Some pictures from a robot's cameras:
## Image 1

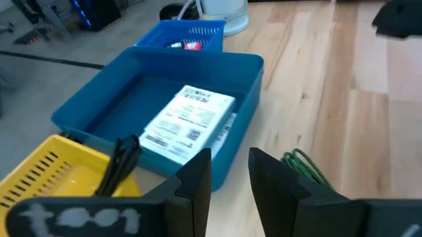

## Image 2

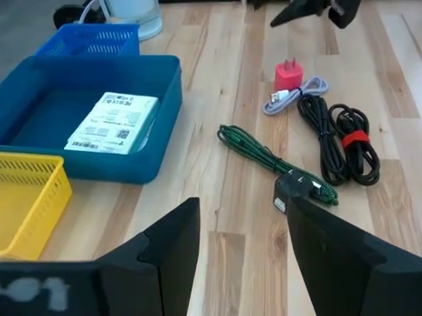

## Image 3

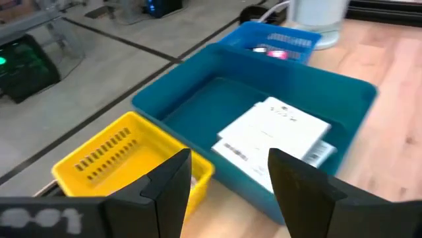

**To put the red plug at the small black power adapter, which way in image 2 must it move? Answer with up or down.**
down

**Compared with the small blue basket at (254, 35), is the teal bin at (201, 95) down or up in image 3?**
down

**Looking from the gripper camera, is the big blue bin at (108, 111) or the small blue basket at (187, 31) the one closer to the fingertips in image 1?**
big blue bin

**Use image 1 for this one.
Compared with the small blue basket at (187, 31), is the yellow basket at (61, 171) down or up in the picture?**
down

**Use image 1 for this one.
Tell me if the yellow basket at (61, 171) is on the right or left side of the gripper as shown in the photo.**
left

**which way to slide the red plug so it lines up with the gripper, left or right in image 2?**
left

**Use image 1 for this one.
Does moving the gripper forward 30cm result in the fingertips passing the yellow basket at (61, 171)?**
yes

